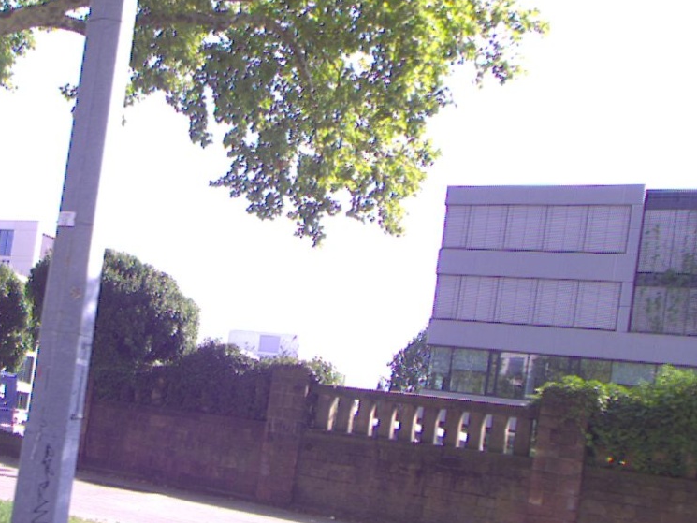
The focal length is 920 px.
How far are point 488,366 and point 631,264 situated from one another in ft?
27.4

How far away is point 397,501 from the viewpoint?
50.5 ft

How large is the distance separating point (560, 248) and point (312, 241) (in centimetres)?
3442

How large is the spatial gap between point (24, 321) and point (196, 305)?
4.73 meters

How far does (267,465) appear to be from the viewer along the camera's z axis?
53.4ft

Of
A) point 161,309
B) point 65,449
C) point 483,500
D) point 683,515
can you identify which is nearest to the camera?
point 65,449

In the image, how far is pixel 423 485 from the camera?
1534cm

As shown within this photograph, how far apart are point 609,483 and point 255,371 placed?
247 inches

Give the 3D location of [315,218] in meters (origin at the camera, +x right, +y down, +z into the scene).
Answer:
(-0.67, -0.76, 17.84)

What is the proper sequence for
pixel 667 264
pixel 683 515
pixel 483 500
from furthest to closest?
pixel 667 264 > pixel 483 500 > pixel 683 515

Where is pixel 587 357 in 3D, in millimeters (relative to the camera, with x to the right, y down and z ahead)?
(11763, 4795, 48747)

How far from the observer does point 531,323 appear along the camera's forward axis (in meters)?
50.0

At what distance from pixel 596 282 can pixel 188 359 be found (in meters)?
35.3

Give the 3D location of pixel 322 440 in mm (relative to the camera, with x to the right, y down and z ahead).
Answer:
(-458, 3003, 16112)

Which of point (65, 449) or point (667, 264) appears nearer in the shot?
point (65, 449)

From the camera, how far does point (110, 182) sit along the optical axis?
25.9ft

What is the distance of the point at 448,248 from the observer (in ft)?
172

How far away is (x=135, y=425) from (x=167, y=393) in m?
0.89

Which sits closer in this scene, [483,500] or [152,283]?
[483,500]

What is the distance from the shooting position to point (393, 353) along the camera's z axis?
68.0 metres

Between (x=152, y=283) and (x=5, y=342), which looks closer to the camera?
(x=152, y=283)

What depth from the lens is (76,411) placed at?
7496 millimetres

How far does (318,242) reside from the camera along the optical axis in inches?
713
